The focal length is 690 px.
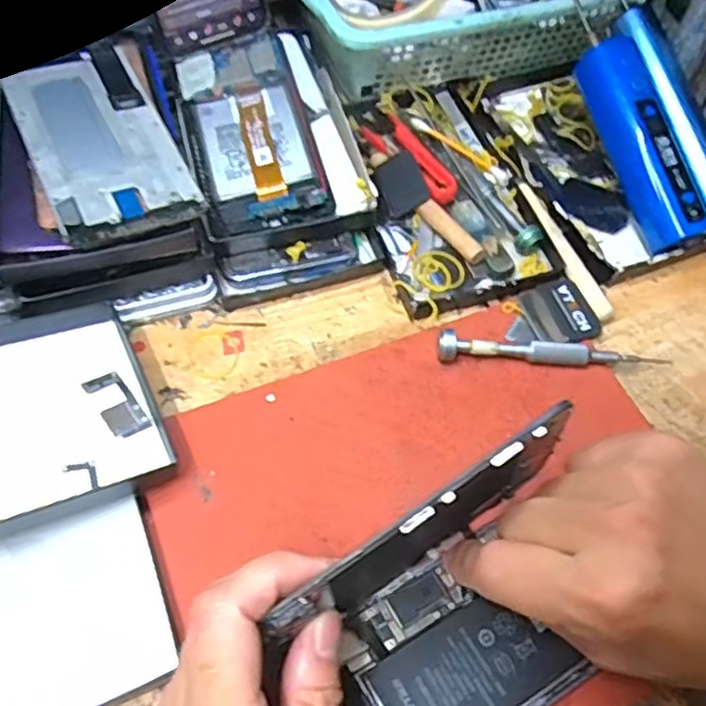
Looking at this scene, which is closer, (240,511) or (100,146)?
(240,511)

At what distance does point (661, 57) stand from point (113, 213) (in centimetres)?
34.2

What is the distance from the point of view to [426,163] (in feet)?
1.414

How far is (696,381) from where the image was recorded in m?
0.384

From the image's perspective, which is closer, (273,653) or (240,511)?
(273,653)

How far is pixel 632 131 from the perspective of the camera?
0.413m

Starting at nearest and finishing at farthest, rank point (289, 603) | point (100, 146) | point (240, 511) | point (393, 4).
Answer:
point (289, 603) < point (240, 511) < point (100, 146) < point (393, 4)

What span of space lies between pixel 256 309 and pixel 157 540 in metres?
0.141

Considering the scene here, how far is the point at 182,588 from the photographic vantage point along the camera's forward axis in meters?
0.302

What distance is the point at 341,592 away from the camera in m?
0.298

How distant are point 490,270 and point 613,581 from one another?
0.700 feet

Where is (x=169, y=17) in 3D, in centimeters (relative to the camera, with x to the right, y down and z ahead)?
(-11.2, -20.5, 42.3)

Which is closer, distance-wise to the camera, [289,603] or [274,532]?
[289,603]

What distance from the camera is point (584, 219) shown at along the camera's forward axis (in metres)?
0.432

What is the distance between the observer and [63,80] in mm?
383

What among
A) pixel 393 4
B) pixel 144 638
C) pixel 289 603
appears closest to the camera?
pixel 289 603

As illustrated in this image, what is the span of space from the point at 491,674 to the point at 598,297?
0.218 m

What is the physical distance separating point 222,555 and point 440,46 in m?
0.343

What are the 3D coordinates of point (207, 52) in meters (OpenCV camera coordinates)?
(-0.095, -0.195, 0.450)

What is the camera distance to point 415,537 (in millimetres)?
303

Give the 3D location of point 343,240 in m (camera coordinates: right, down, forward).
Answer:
(-0.006, -0.067, 0.414)

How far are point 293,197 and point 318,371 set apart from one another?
100 mm

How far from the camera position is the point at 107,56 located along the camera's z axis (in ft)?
1.318
